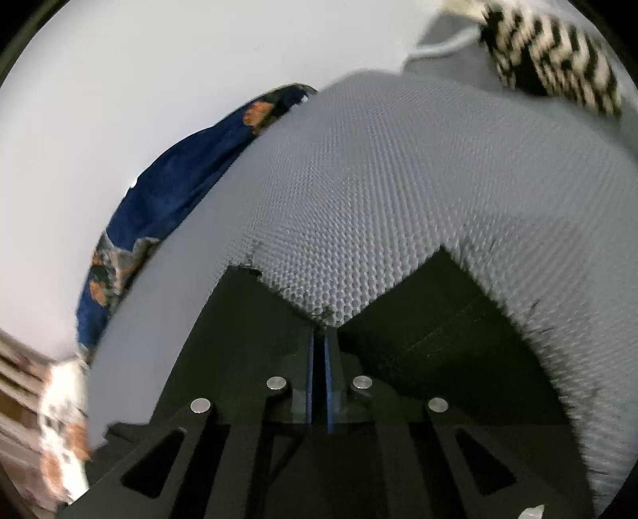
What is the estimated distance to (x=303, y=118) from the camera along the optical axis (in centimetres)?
31.9

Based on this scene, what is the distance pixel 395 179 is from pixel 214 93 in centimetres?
40.6

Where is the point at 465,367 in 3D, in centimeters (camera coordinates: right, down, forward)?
(7.0, 4.6, 9.5)

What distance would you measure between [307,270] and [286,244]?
39 mm

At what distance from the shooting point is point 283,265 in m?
0.194

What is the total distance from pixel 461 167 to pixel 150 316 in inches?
16.93

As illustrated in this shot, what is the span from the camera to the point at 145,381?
0.827 feet

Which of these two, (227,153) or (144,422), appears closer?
(144,422)

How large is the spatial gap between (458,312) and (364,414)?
7.4 centimetres

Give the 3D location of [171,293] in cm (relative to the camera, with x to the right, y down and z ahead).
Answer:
(-20.4, 3.1, 29.9)

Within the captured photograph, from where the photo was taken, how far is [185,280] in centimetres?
28.8

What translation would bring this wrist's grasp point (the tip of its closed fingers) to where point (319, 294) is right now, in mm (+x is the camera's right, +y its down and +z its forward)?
(0, -21, 34)

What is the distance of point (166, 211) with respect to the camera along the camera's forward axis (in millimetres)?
375

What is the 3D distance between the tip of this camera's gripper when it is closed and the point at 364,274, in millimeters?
49

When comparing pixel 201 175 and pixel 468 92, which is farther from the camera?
pixel 201 175

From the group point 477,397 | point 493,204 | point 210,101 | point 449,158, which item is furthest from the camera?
point 210,101

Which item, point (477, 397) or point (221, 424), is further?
point (477, 397)

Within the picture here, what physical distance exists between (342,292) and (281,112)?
1.200 feet

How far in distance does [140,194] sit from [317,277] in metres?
0.424

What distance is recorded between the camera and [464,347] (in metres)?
0.100

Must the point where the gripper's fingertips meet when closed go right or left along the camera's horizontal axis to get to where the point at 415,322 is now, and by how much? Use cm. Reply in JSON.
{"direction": "right", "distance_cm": 5.0}

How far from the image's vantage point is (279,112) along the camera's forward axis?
360 millimetres

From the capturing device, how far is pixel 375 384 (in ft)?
0.258

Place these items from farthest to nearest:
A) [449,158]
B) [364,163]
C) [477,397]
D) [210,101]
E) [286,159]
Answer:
[210,101] > [286,159] > [364,163] > [449,158] > [477,397]

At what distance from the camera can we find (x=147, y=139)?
0.351m

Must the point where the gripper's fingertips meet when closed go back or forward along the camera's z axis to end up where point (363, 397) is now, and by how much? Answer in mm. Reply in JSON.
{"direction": "back", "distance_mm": 56}

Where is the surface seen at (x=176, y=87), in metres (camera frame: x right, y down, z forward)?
(-0.265, -0.344, 0.307)
